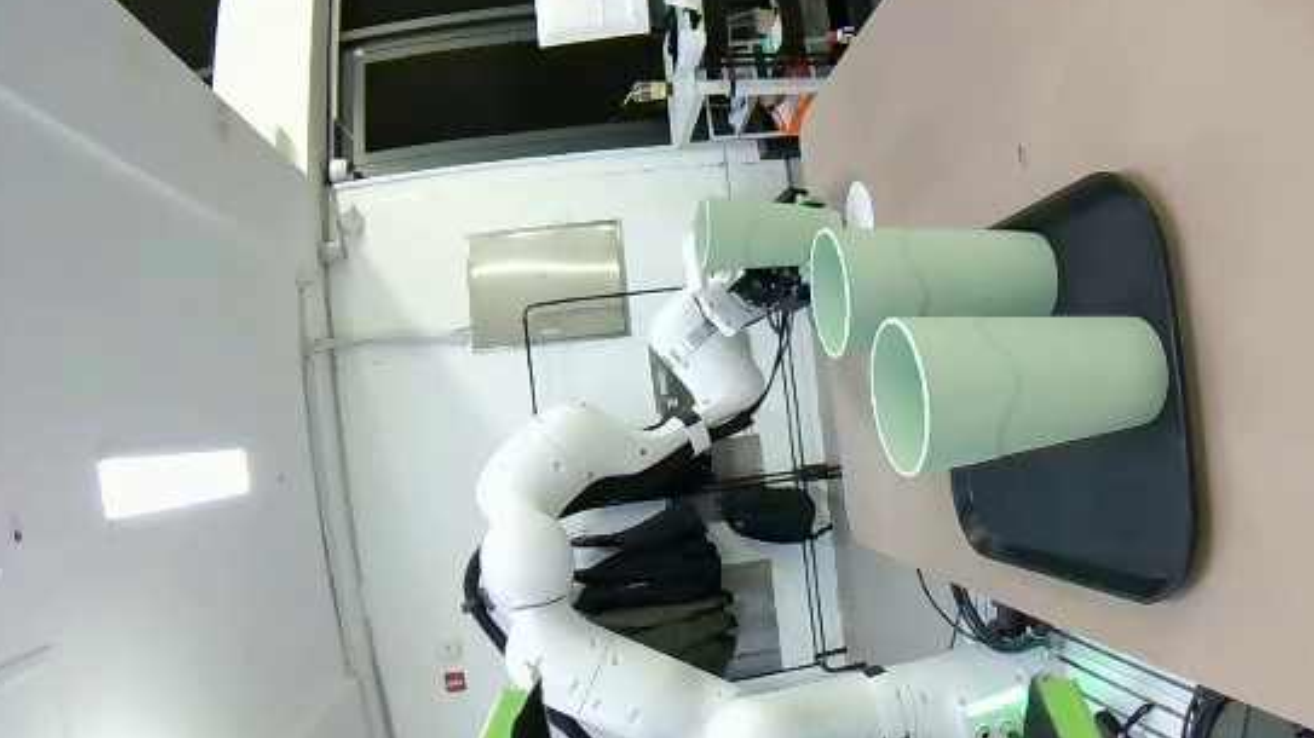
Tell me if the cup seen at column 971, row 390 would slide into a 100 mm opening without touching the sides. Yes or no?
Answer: yes
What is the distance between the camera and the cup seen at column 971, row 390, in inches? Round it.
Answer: That's 17 in.
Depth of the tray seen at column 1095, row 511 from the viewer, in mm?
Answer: Close to 575 mm.
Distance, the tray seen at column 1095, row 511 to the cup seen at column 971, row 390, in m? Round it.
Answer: About 0.20 m apart.
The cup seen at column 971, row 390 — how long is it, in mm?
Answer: I make the cup seen at column 971, row 390 about 172 mm.
